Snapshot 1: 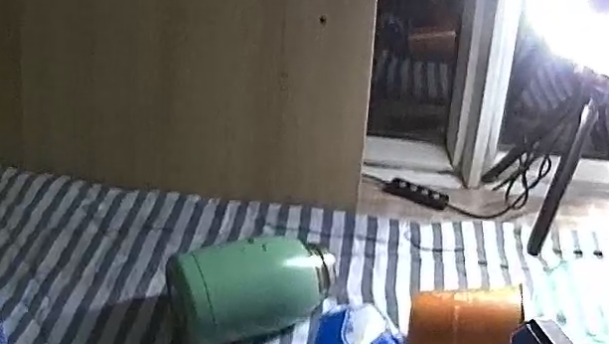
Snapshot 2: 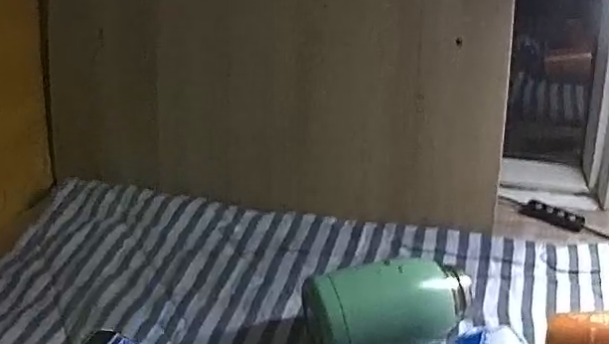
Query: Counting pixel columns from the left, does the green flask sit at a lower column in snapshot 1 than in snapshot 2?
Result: yes
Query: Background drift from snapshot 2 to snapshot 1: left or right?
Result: left
